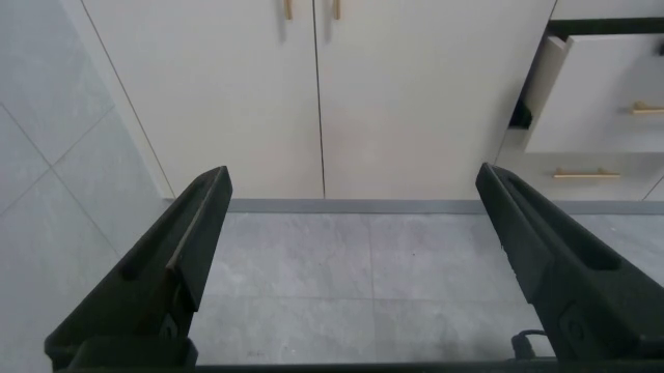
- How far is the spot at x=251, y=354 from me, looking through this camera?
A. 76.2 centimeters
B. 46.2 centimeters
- A.
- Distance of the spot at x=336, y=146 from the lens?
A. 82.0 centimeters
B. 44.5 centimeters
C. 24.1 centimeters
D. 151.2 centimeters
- A.
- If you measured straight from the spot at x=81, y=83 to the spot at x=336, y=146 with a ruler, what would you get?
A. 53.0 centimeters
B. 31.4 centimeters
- A.
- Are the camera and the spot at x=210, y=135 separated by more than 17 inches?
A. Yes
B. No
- A.
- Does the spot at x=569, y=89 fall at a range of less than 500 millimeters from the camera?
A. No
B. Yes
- A.
